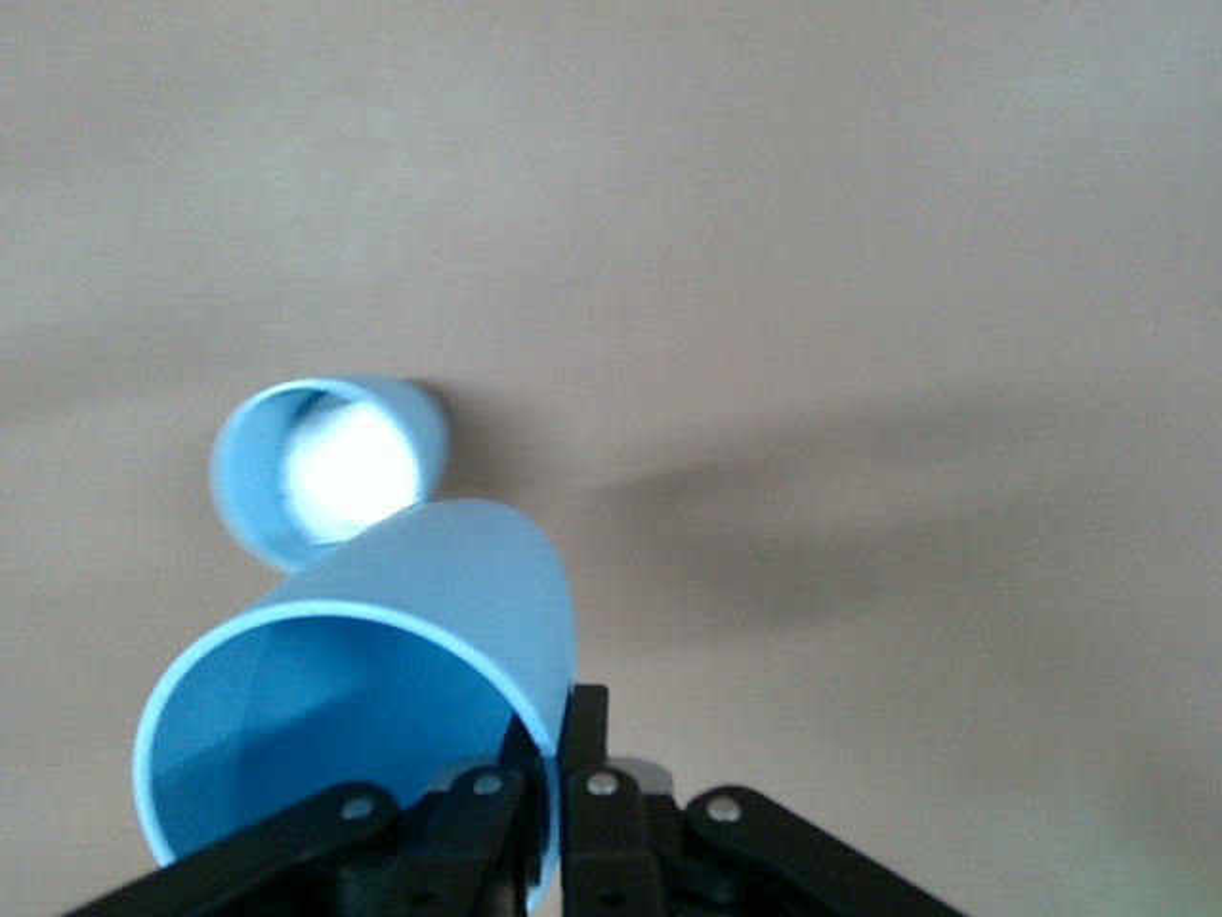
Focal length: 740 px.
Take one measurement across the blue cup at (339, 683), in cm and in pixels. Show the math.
Real size ≈ 7.0 cm
Opposite edges: (170, 666), (565, 707)
Size in pixels = √((565 - 170)² + (707 - 666)²) = 397 px
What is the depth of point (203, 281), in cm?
36.4
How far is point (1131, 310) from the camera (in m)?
0.372
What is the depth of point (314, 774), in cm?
16.8
